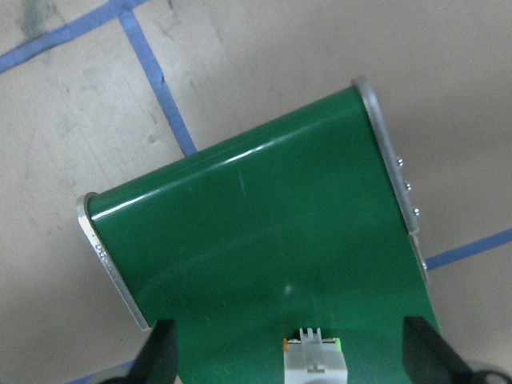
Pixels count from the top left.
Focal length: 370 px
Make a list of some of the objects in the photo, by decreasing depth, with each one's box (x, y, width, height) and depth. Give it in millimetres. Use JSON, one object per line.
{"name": "white plastic block", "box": [283, 328, 65, 56], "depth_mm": 194}
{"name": "green conveyor belt", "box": [88, 87, 347, 297], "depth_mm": 192}

